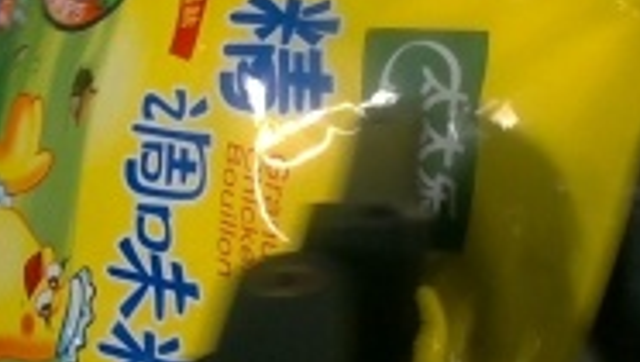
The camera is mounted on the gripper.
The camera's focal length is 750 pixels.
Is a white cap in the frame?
No
Find the pouch and give the pixel.
column 266, row 63
Estimate how far from the lens the spot at column 53, row 232 is. Measure in inches.
Approximately 6.0 inches.
